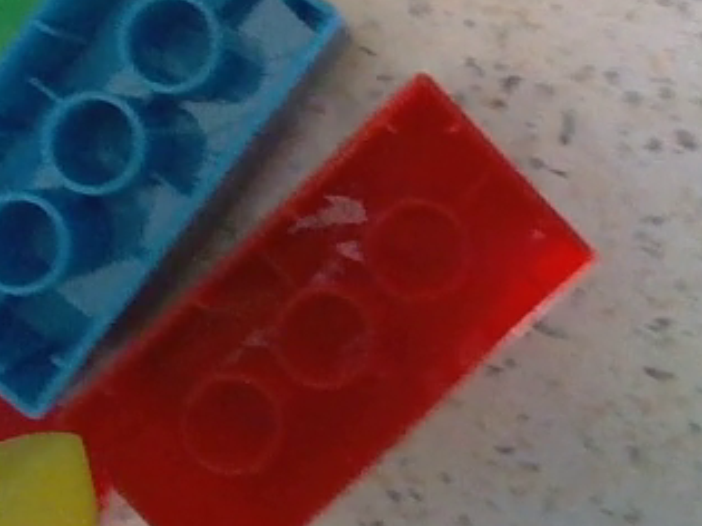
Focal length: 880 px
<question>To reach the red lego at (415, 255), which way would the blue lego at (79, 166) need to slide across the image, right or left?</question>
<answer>right</answer>
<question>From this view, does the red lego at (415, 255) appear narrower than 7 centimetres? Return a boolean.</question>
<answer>true</answer>
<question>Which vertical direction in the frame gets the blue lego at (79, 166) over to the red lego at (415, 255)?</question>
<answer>down</answer>
